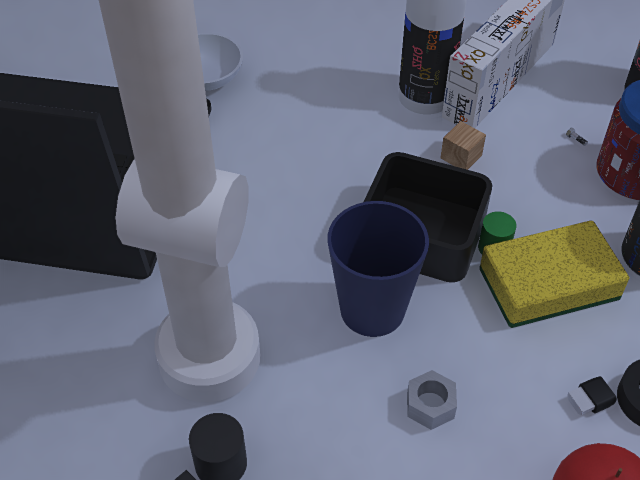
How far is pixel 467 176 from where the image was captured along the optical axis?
87.5 centimetres

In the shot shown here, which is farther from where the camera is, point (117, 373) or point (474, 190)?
point (474, 190)

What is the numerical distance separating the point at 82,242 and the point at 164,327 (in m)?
0.110

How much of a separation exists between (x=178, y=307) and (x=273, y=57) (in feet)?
1.433

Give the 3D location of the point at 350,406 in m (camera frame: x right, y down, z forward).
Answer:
(0.025, 0.138, 0.772)

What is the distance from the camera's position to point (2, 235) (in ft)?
2.719

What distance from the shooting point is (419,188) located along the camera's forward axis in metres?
0.912

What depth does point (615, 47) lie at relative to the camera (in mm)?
1062

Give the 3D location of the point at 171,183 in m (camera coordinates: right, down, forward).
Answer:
(-0.094, -0.036, 0.589)

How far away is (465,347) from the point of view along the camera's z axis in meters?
0.809

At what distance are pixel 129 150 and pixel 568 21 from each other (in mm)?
533

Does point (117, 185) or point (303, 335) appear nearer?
point (117, 185)

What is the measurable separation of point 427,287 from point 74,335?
0.317 meters

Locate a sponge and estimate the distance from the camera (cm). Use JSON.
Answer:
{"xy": [552, 273], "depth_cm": 81.8}

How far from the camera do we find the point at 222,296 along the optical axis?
2.309 feet

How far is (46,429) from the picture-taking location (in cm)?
75.9

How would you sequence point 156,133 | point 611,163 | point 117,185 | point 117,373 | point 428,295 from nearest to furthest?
point 156,133 < point 117,185 < point 117,373 < point 428,295 < point 611,163

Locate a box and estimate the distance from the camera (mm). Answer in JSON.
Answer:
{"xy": [498, 57], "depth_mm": 930}

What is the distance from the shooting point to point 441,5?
888 mm
